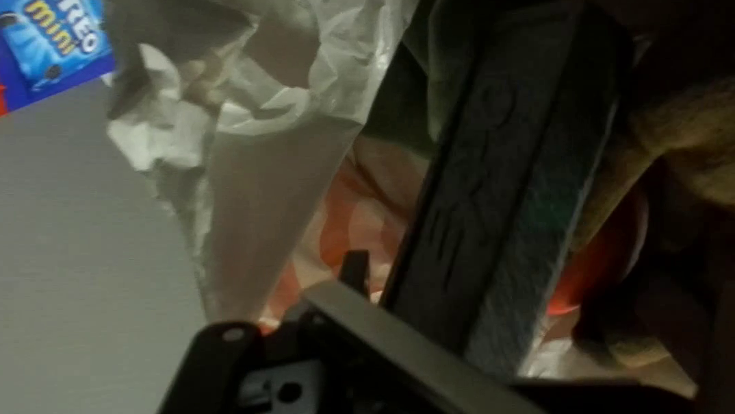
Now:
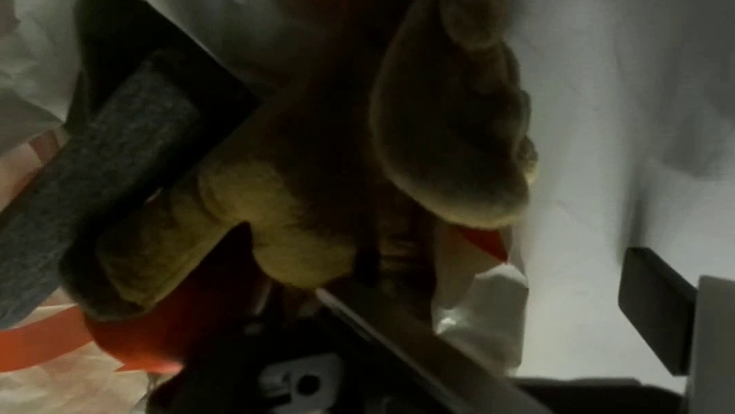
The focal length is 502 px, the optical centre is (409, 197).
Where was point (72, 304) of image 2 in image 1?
hidden
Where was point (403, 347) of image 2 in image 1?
on the gripper
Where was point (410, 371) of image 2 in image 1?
on the gripper
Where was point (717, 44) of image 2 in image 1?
out of view
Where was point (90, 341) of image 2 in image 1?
hidden
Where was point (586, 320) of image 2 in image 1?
out of view
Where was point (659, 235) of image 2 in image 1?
out of view
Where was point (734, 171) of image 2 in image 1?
out of view
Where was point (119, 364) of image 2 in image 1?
hidden
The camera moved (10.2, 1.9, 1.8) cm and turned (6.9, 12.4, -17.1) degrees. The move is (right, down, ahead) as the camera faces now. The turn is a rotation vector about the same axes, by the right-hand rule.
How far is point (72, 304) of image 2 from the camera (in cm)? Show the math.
In image 1: hidden, so can't triangulate
Estimated depth ~ 26.7 cm
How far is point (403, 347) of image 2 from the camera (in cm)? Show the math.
In image 1: it moves with the camera, so can't triangulate
Estimated depth ~ 9.5 cm
